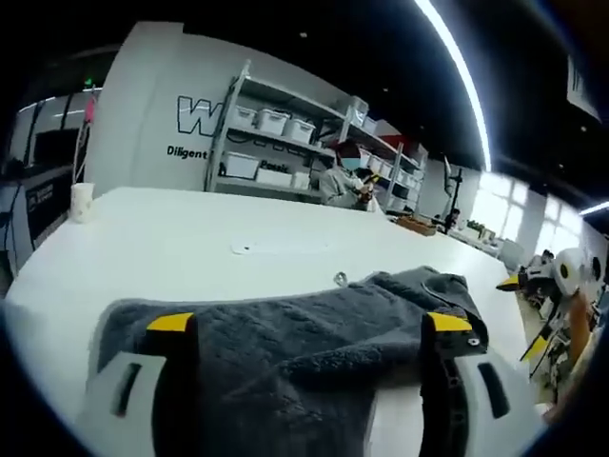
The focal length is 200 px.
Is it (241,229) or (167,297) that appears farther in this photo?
(241,229)

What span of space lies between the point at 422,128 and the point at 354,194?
3.559m

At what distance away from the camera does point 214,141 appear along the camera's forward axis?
6.935ft

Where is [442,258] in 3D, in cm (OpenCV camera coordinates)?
(56.7, 12.6, 71.3)

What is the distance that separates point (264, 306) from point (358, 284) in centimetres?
18.3

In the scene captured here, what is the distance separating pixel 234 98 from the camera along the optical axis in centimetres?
154.9

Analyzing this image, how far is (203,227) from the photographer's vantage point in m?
0.441

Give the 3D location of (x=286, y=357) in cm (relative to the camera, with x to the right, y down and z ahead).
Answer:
(-2.1, 12.3, 16.4)

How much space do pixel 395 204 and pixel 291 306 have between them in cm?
443.1

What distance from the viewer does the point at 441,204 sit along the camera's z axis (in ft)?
15.554

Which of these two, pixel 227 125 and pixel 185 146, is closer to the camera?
pixel 227 125

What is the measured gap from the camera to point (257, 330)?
18.9 cm

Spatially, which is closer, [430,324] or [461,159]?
[430,324]

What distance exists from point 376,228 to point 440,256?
36.9cm

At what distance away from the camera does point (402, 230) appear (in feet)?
3.765

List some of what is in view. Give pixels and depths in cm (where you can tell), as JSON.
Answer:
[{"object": "large white table", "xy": [190, 238], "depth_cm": 36.4}, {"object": "grey partition wall", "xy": [143, 104]}, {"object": "seated person", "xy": [344, 181], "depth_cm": 164.6}]

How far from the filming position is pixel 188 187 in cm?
212.8

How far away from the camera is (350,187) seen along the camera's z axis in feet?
5.367
